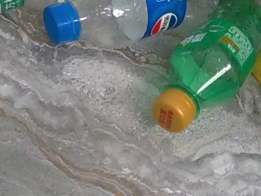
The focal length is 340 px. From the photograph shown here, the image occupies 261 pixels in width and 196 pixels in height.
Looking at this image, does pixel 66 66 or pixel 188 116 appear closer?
pixel 188 116

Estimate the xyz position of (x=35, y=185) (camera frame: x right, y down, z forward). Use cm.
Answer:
(-6.0, 5.5, 22.0)

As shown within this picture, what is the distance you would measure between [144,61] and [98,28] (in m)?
0.06

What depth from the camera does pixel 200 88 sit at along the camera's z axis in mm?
244

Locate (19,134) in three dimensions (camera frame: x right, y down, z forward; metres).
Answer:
(-0.075, 0.024, 0.233)

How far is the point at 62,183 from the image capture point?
0.23 meters

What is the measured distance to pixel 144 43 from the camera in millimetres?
311

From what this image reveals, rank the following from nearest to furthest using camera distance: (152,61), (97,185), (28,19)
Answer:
(97,185)
(28,19)
(152,61)

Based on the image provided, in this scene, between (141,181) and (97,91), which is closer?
(141,181)

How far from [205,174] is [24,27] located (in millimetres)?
186

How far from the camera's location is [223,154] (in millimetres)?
279

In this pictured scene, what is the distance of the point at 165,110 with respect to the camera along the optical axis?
23.6 cm

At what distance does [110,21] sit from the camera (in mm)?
265

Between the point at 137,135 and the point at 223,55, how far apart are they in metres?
0.09

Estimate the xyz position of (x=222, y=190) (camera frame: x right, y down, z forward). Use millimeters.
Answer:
(71, 71, 262)

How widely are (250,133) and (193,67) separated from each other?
0.09 metres

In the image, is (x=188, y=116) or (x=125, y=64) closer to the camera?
(x=188, y=116)

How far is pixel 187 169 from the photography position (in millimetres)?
261

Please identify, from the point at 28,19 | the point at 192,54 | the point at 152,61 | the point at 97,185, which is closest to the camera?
the point at 97,185

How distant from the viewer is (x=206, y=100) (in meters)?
0.25

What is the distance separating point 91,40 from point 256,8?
5.83 inches

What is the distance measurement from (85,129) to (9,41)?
9.1 centimetres

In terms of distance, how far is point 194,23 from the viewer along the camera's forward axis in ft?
1.00
